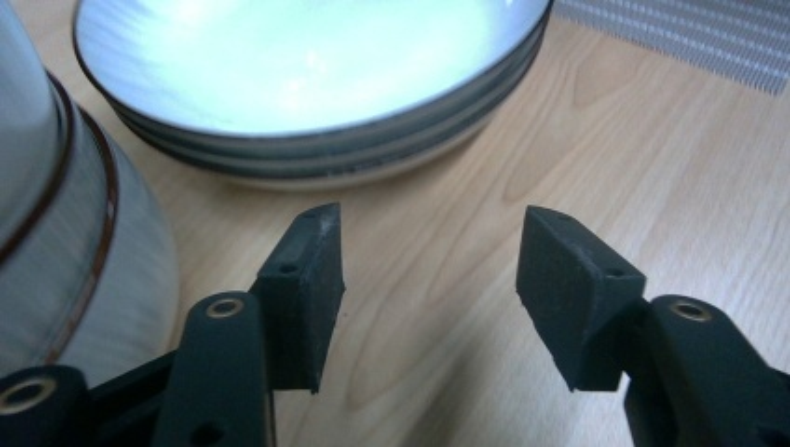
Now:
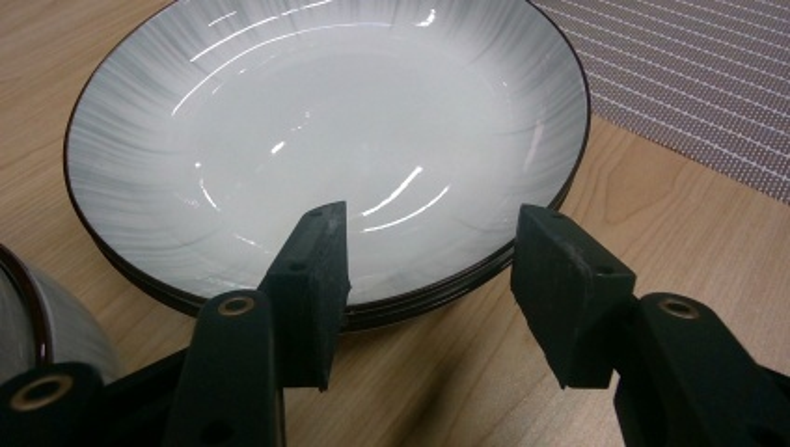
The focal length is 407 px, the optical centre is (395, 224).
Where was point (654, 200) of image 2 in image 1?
[619, 85]
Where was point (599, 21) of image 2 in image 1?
out of view
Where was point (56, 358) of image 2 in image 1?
on the gripper
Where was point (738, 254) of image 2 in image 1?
[692, 123]
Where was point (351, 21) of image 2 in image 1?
out of view
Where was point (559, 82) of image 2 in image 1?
out of view
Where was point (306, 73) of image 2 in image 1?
out of view
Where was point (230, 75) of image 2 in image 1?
out of view
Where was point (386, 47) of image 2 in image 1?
out of view
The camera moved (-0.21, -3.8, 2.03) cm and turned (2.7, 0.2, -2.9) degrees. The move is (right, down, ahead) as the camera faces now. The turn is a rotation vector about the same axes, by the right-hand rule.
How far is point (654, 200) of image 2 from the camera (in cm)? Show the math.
Match in image 1: (619, 85)
Lens distortion: small
Corrected for the turn = (619, 85) rotated by (-2.7, -0.2, 2.9) degrees = (620, 118)
Parallax in y = 118 - 200 = -82 px
Pixels from centre = 118 - 224 = -106 px
Depth = (focal length * move down - pixels from centre * move ahead) / parallax = (407 * (-3.8) - (-106) * 2.03) / (-82) = (-1546.6 - (-215.18)) / (-82) = -1331.42 / (-82) = 16.2 cm
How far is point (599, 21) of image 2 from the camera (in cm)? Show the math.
Match in image 1: out of view, so can't triangulate
Depth ~ 22.2 cm
